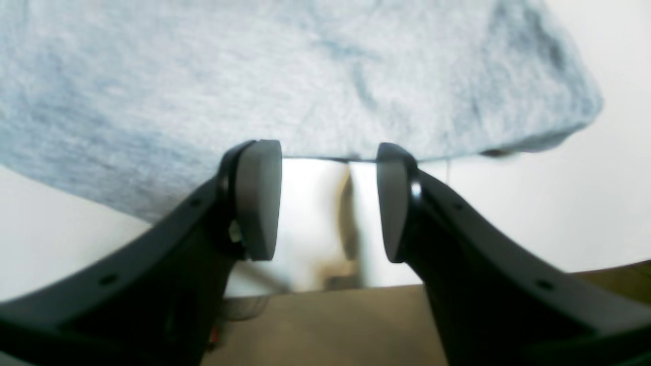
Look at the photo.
whats closer to the camera the surface at column 414, row 111 or the surface at column 218, row 47
surface at column 218, row 47
whats closer to the camera the surface at column 309, row 288 or the surface at column 199, row 331
surface at column 199, row 331
whats closer to the camera the surface at column 167, row 238 or the surface at column 579, row 196
surface at column 167, row 238
The surface at column 528, row 177 — depth? Measure in inches. Roughly is fine. Just the number.
7
How far is the surface at column 167, row 238 from the surface at column 309, row 288? Measure in inches. Roughly is fine. Just the number.
4
